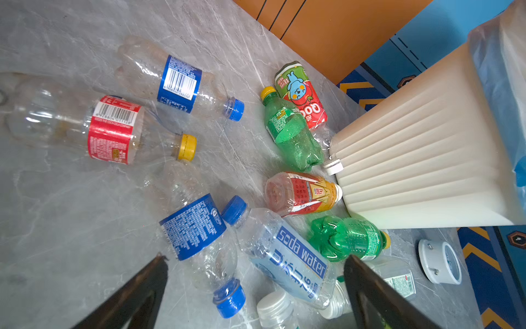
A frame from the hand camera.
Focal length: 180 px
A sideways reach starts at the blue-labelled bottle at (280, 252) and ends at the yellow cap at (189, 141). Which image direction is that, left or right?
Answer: left
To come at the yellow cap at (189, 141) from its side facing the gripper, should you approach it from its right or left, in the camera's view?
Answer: right
